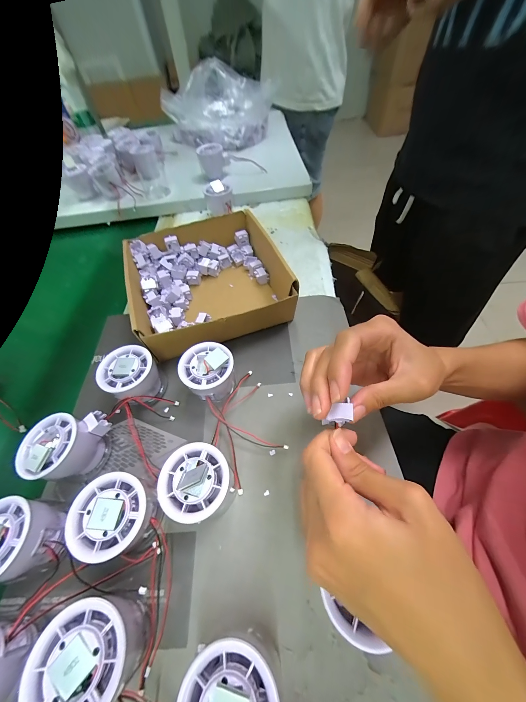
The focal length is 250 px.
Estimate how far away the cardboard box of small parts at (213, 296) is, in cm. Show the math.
Endpoints: (130, 326), (294, 275)
Real size: about 25.4 cm
Apparent size = sqrt((294 - 130)^2 + (326 - 275)^2) = 172 px
Distance from the camera = focal length * real size / apparent size = 250 * 25.4 / 172 = 36.9 cm
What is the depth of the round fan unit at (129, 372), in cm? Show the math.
Endpoints: (95, 376), (160, 376)
Real size: about 7.6 cm
Apparent size = 160 - 95 = 65 px
Distance from the camera = focal length * real size / apparent size = 250 * 7.6 / 65 = 29.2 cm
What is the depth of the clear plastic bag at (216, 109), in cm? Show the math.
Endpoints: (160, 103), (271, 103)
Real size: about 28.7 cm
Apparent size = 271 - 160 = 111 px
Distance from the camera = focal length * real size / apparent size = 250 * 28.7 / 111 = 64.6 cm
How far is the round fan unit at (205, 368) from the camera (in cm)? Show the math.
Endpoints: (205, 342), (205, 399)
Real size: about 6.5 cm
Apparent size = 399 - 342 = 57 px
Distance from the camera = focal length * real size / apparent size = 250 * 6.5 / 57 = 28.5 cm
